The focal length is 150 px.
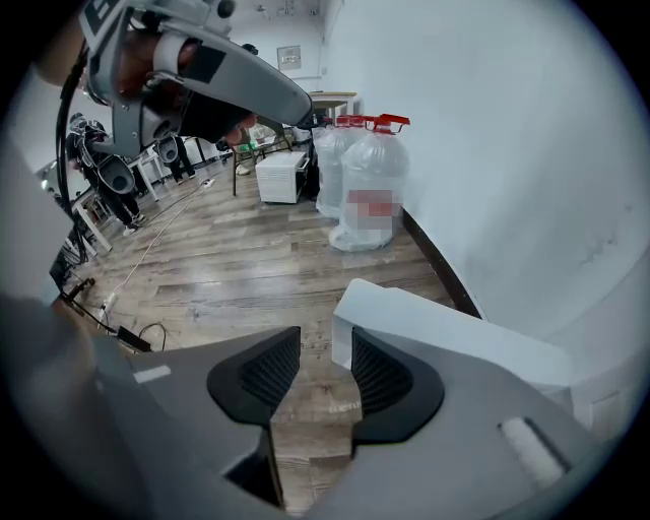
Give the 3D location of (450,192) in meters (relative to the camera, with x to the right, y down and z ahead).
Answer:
(0.448, -0.224, 0.444)

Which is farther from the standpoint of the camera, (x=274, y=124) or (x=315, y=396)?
(x=274, y=124)

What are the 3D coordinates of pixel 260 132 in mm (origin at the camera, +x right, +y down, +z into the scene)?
(-525, -970, 977)

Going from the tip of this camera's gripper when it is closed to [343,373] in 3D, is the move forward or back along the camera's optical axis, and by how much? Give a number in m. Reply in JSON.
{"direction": "forward", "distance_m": 0.248}

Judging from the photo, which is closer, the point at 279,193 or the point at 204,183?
the point at 279,193

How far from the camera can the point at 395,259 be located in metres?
0.625

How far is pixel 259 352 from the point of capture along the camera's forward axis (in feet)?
0.202

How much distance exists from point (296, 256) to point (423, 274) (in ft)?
1.766

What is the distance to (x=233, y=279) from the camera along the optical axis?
0.574 m

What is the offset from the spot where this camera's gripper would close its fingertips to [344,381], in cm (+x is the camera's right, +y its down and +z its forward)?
(5.6, 28.6, 23.3)

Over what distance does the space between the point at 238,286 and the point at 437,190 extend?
0.878 metres

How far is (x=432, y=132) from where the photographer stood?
1.453 ft

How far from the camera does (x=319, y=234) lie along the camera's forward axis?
2.475 ft

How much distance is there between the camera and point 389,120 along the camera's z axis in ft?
1.152

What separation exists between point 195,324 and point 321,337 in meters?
0.466

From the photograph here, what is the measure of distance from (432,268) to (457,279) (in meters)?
0.137

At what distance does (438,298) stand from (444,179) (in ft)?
1.463

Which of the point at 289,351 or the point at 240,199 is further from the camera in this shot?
the point at 240,199

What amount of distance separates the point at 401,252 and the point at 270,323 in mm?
603

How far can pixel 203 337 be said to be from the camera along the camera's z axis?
0.405m

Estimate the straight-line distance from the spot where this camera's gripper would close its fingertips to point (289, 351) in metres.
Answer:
0.027

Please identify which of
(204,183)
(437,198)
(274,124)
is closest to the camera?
(437,198)

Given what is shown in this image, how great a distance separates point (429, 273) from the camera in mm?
565

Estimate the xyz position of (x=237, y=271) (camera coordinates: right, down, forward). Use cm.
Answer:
(-38.3, 7.5, 60.3)

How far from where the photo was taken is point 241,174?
5.042 ft

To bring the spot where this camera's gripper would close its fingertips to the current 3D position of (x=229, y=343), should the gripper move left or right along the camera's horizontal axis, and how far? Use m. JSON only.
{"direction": "left", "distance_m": 0.043}

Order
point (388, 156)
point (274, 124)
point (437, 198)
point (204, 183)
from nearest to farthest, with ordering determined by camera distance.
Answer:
1. point (388, 156)
2. point (437, 198)
3. point (274, 124)
4. point (204, 183)
